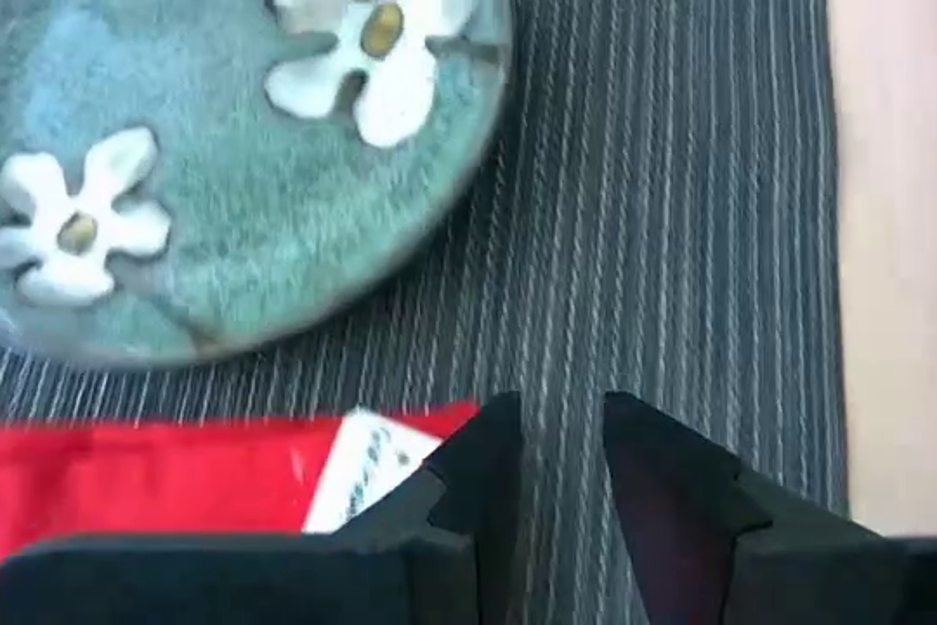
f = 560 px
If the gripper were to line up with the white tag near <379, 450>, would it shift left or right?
I'd say left.

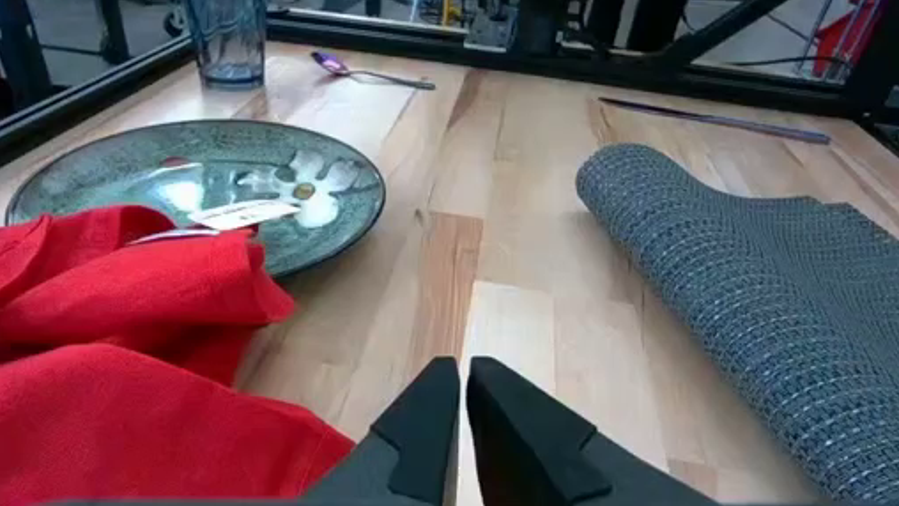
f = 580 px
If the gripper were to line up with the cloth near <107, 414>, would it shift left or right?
I'd say left.

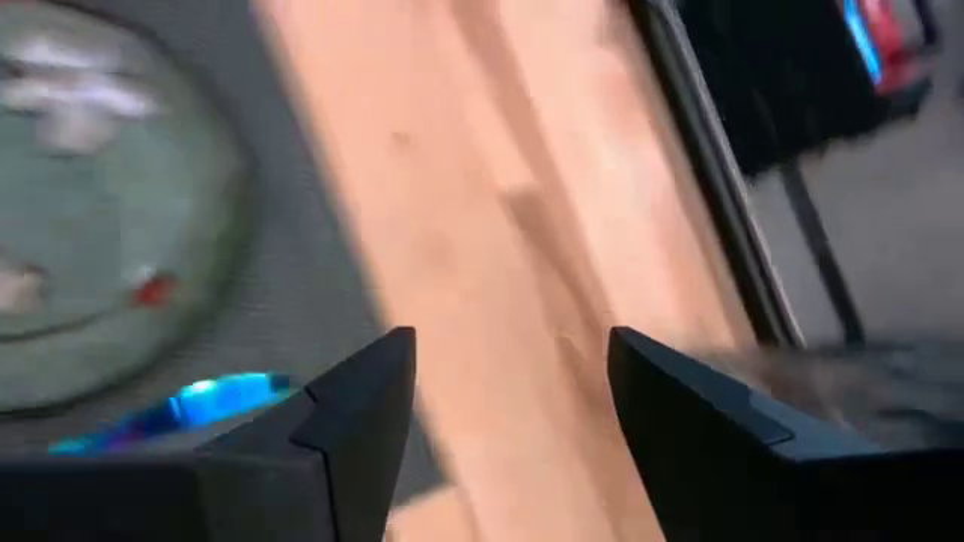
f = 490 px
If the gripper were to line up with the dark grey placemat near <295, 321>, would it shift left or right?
I'd say left.

